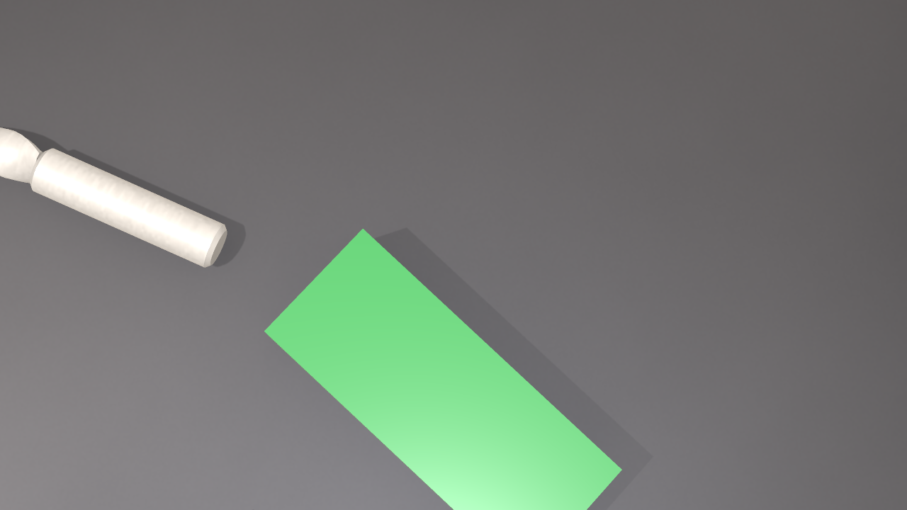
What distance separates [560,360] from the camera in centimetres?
25.1

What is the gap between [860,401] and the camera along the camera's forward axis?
0.254 m

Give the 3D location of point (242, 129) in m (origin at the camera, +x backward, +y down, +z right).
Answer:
(-0.253, -0.025, -0.042)

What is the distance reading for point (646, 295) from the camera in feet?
0.833

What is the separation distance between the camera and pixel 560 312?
0.252 meters

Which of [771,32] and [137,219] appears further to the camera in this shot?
[771,32]

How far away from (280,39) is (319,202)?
34 millimetres

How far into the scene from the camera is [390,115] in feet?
0.839

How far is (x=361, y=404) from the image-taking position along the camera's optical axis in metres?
0.231

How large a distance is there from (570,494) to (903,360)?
0.076m

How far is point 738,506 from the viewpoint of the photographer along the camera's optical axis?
249 millimetres

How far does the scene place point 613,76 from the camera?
0.853 feet

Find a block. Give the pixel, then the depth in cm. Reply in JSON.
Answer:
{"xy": [436, 389], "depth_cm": 23.3}

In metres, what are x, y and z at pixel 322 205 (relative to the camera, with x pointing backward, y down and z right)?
(-0.252, -0.010, -0.026)

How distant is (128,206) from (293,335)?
41 millimetres

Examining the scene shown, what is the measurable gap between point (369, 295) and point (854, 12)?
118 mm

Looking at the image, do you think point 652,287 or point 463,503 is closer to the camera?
point 463,503
